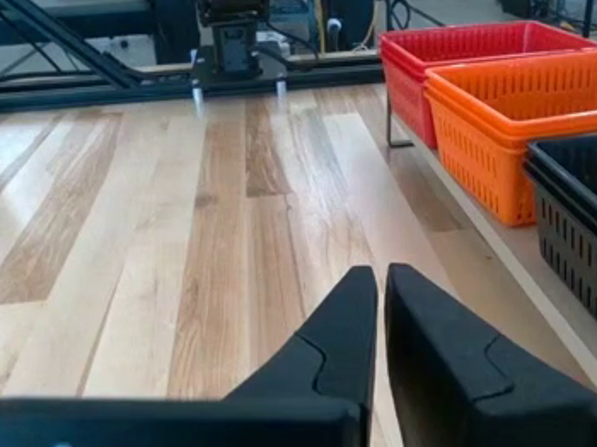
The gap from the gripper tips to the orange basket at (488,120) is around 240 millimeters.
